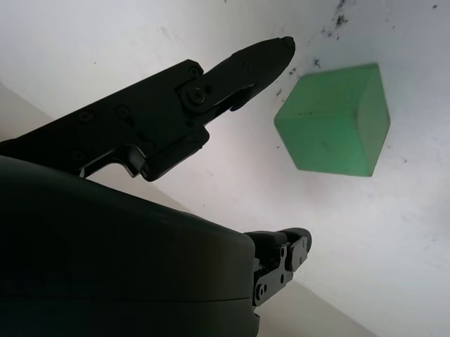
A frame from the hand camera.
Operator: The green block width?
Robot: 7.1 centimeters
Operator: If I'm looking through this camera, how far away is the green block?
Robot: 14.8 centimeters
